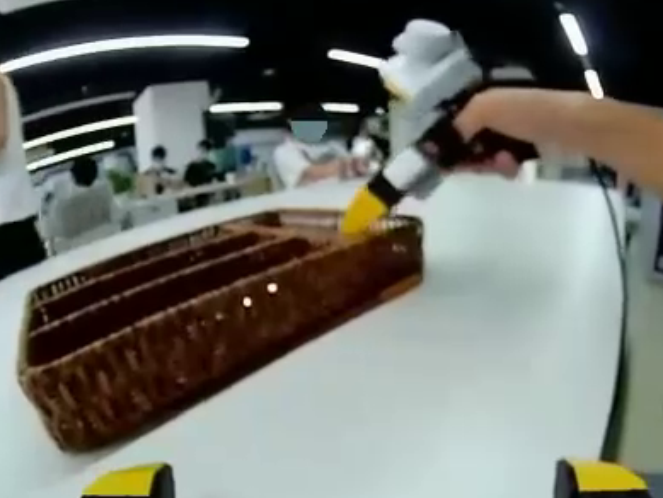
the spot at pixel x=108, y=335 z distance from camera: 8.8 in
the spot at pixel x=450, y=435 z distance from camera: 5.3 in
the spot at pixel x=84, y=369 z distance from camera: 5.5 in
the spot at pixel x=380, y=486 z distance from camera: 4.4 in
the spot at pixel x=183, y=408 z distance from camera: 6.7 in
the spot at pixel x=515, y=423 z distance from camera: 5.3 in
